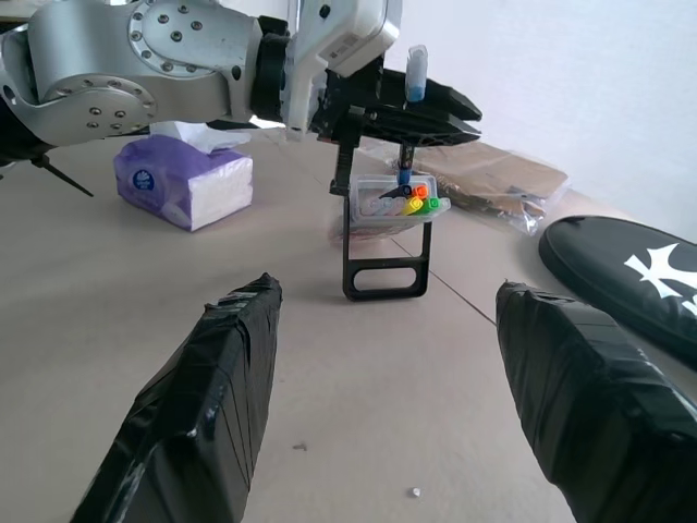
[INFO] Euclidean distance pixel (99,296) to the pen holder at pixel (392,201) (inches): 9.2
[INFO] pixel (646,306) depth value (inches): 13.5
[INFO] pixel (400,135)–pixel (646,306) distance (inches): 9.8
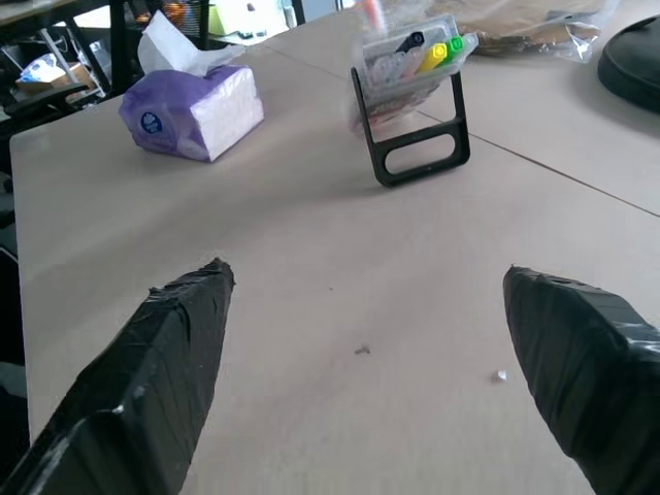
[INFO] Euclidean distance pixel (624,388) to the purple tissue pack at pixel (192,107) (inches): 14.4
[INFO] the purple tissue pack at pixel (192,107) depth value (inches): 14.0
[INFO] pixel (360,458)–pixel (614,80) distance (inches): 13.9
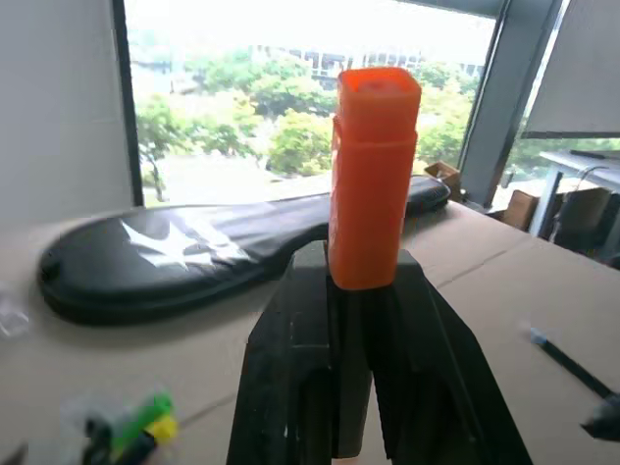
[INFO] Euclidean distance pixel (356,172) to pixel (390,142) (inches): 0.3
[INFO] pixel (329,306) depth value (inches): 2.7
[INFO] the orange marker at pixel (372,184)–the dark pen at pixel (570,364) distance (inches): 18.1
